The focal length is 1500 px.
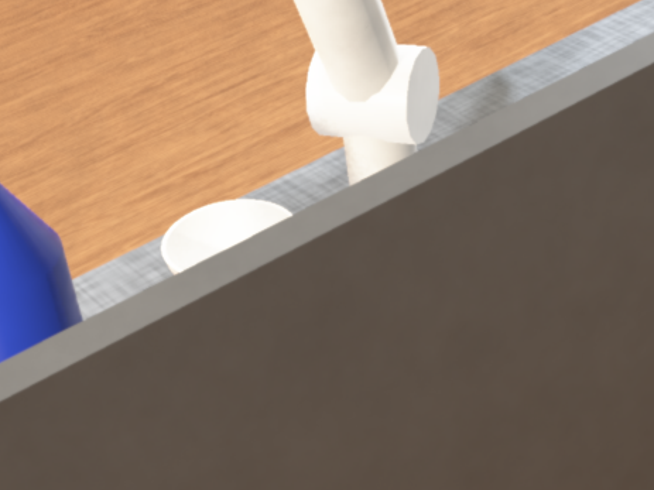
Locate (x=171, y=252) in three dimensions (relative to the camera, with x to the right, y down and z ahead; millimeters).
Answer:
(-138, 6, 1331)

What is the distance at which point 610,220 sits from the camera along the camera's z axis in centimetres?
68.6

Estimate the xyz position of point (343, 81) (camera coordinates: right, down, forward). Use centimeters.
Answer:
(1.4, -13.2, 120.1)

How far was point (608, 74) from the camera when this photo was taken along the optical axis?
0.656m

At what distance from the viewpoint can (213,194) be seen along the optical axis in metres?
2.960

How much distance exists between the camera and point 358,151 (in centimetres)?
126.3

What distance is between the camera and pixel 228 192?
2957mm

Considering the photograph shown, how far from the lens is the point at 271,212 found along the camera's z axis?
1.354 meters

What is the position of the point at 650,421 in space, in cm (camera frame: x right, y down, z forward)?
(16.7, 9.1, 77.4)

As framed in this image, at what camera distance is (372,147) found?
1.254m

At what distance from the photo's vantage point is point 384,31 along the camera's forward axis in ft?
3.868

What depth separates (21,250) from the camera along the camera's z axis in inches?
37.79
